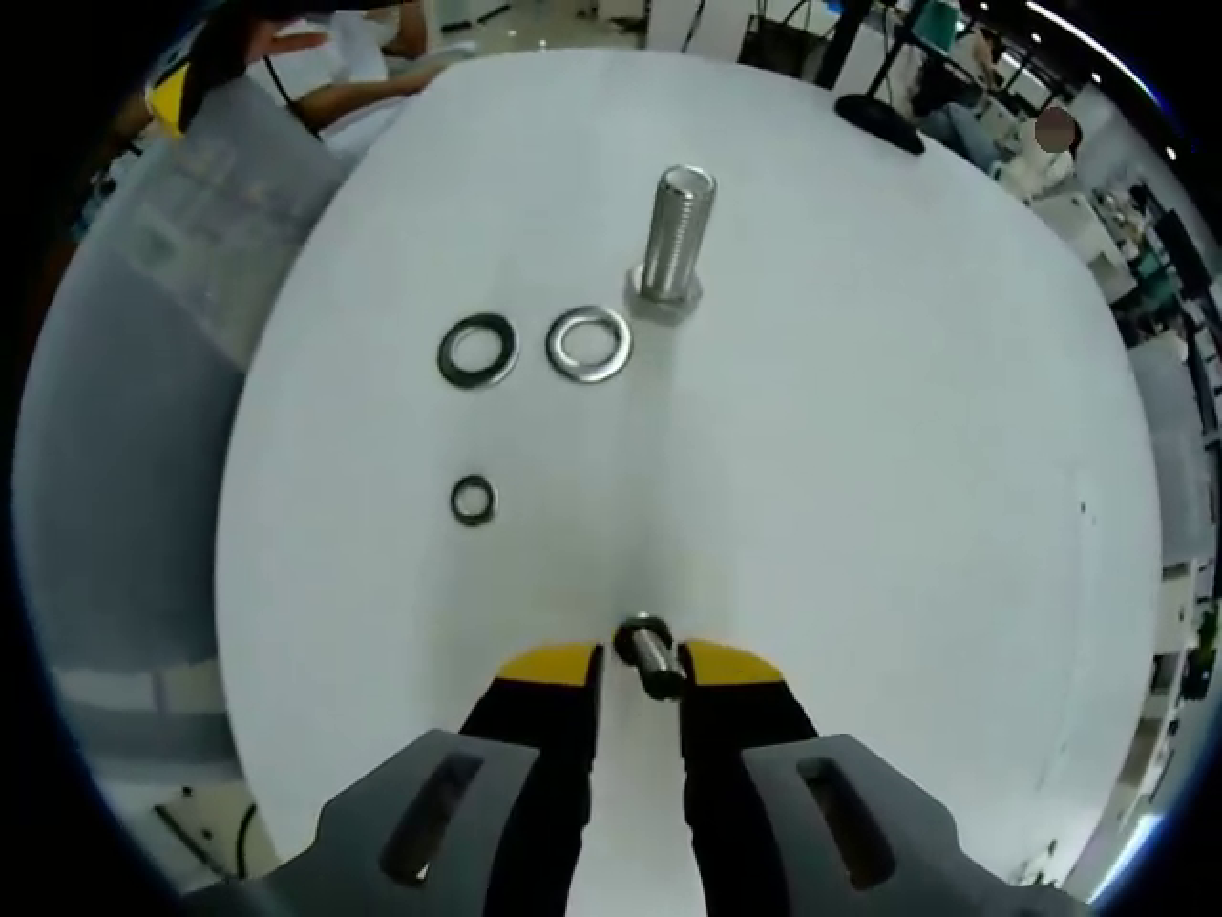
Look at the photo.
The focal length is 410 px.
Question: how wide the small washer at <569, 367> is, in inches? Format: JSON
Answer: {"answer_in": 1.3}

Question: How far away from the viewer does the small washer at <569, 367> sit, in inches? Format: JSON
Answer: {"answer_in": 6.0}

